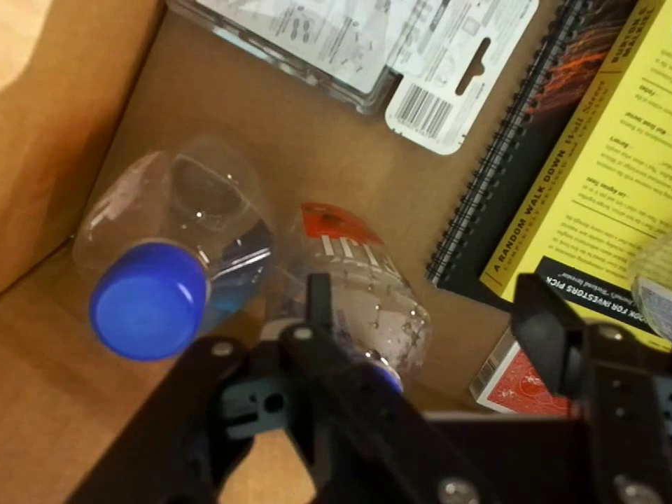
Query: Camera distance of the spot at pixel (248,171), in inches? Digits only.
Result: 12.1
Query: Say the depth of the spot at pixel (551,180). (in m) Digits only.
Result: 0.304
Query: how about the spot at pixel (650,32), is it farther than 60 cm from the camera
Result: No
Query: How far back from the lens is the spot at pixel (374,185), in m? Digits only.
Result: 0.319
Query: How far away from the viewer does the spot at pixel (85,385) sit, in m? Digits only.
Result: 0.204
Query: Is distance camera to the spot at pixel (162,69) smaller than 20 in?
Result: Yes
